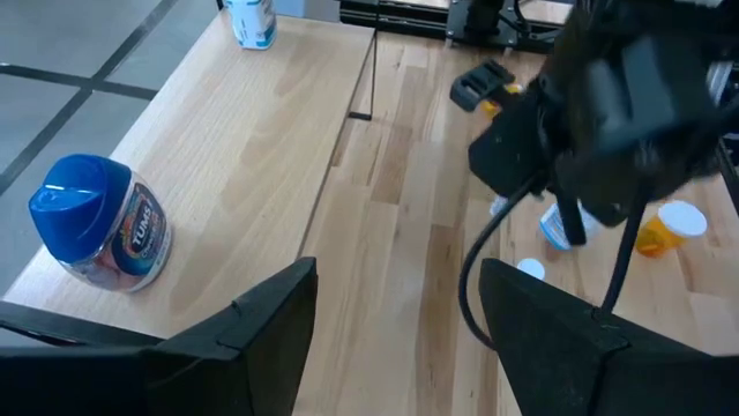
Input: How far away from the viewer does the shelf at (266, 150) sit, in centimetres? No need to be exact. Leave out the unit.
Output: 34
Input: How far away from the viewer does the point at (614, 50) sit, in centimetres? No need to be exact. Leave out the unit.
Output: 19
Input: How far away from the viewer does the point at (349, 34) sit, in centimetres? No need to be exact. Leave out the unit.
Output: 44
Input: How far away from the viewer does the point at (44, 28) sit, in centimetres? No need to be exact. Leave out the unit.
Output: 204
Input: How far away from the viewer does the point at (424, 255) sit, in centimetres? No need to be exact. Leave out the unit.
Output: 46
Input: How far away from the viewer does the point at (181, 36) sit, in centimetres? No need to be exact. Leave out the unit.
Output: 203
